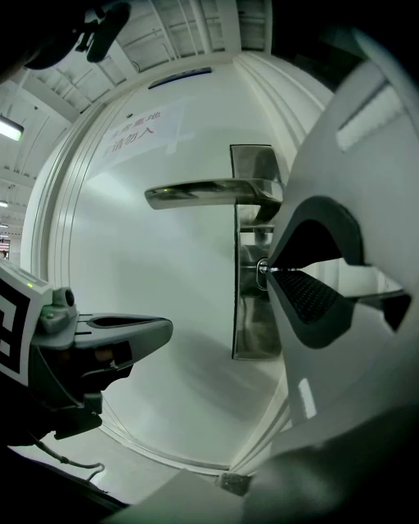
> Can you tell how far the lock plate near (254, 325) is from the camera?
0.144m
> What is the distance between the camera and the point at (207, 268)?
0.165m
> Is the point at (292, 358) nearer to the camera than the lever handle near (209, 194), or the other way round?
The point at (292, 358)
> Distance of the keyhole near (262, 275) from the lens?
0.139m
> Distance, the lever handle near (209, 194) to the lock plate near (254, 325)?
0.160m
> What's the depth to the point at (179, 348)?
0.170m
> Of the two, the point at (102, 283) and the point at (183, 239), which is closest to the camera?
The point at (183, 239)
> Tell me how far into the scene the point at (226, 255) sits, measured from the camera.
0.160m
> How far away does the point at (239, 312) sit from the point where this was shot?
0.149m
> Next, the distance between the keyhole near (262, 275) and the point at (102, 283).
0.283m
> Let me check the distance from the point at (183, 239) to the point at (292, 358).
0.172m
